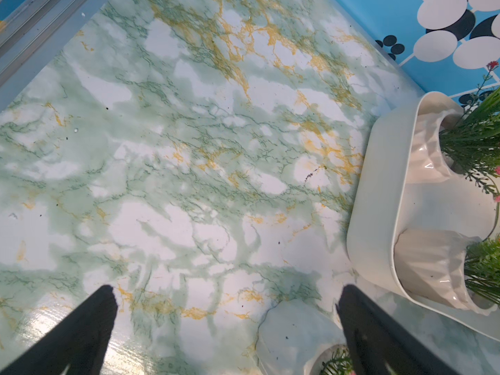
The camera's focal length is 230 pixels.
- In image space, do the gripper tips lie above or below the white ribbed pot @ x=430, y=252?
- below
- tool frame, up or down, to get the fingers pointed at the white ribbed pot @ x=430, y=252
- down
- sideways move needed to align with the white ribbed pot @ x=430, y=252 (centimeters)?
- right: 26 centimeters
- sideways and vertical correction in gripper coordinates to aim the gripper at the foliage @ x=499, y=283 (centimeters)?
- right: 30 centimeters; down: 13 centimeters
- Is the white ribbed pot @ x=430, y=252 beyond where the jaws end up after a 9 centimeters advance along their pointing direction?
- yep
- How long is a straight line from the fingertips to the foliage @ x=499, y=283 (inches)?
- 13 inches
